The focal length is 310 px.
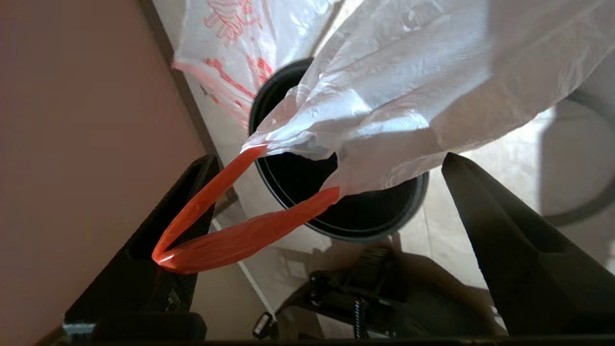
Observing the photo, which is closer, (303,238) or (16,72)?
(16,72)

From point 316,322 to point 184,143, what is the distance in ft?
1.95

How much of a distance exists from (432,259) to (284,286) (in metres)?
0.59

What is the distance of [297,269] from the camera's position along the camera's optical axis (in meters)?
1.03

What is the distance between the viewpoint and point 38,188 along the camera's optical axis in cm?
62.7

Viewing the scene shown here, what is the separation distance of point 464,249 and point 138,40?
0.93m

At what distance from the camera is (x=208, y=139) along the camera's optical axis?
0.94 m

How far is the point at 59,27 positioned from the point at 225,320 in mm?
973

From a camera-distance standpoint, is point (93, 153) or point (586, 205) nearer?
point (586, 205)

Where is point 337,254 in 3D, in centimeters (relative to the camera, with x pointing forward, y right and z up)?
(88.8, 8.2, -23.0)

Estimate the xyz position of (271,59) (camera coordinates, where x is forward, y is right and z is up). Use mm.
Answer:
(658, -80, 245)

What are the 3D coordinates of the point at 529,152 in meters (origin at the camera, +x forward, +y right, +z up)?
(0.511, 0.369, 0.037)

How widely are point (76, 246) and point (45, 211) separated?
0.10 m

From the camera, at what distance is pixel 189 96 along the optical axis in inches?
35.15

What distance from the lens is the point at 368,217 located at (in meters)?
0.46

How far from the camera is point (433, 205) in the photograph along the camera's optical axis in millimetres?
652

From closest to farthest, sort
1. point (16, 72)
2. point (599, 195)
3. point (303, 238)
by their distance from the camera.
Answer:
point (599, 195)
point (16, 72)
point (303, 238)

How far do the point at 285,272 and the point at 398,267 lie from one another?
1.448ft

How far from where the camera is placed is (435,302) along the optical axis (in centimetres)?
70.1

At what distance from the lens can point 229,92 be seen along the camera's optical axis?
76.4 centimetres

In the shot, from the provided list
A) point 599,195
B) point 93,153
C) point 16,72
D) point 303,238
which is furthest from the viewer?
point 303,238

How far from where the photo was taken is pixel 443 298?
28.97 inches

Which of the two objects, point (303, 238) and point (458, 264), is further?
point (303, 238)
